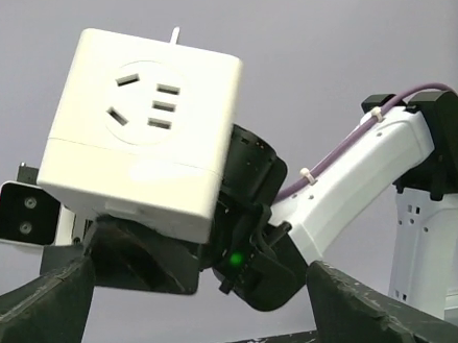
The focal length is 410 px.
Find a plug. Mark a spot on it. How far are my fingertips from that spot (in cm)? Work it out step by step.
Where the fingertips would meet: at (201, 274), depth ≈ 14.9 cm
Plug: at (137, 147), depth ≈ 13.0 cm
Ahead = object depth - fingertip depth = 13.0 - 14.9 = -1.9 cm
Right of the fingertips ≈ -2.0 cm
Down from the fingertips ≈ -4.3 cm
Straight-line distance = √(ahead² + right² + down²) = √((-1.9)² + (-2.0)² + (-4.3)²) = 5.1 cm
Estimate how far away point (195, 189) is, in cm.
12.8
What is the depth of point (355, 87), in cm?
69.5
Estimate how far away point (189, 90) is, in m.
0.135
